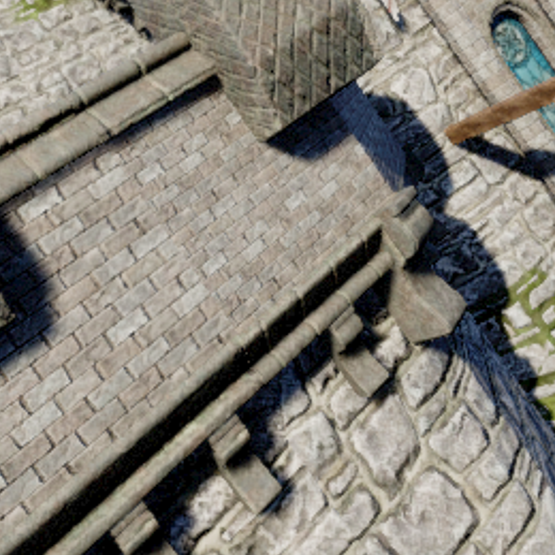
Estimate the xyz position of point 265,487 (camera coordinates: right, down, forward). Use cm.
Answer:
(-12, 175, 627)

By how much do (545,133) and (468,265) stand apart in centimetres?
302

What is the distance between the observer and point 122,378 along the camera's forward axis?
5.51 meters

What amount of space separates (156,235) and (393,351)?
2.85 meters

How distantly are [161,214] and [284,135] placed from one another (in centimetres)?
151

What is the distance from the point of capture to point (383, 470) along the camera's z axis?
7.02 meters

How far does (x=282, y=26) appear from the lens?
5.77 metres

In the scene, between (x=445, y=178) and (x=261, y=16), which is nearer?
(x=261, y=16)

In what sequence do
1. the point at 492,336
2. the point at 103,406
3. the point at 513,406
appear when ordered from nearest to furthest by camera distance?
1. the point at 103,406
2. the point at 513,406
3. the point at 492,336

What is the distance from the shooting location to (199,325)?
582cm

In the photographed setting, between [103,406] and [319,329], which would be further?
[319,329]

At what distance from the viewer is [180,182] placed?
5.89 metres

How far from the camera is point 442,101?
13229 mm

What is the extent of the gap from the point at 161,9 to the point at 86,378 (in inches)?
133

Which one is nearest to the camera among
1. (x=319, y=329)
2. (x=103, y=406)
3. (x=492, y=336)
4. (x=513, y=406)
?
(x=103, y=406)

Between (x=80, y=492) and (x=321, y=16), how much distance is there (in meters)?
4.40

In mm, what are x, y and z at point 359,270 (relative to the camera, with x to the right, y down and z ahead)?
(783, -119, 6750)

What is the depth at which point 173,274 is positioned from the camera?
5.77 metres

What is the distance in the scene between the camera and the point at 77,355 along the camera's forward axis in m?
5.37

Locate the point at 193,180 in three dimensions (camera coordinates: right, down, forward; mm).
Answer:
(-753, -885, 5949)

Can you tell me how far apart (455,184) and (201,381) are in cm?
897

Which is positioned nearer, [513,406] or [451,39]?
[513,406]

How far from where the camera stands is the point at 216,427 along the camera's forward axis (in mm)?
5884
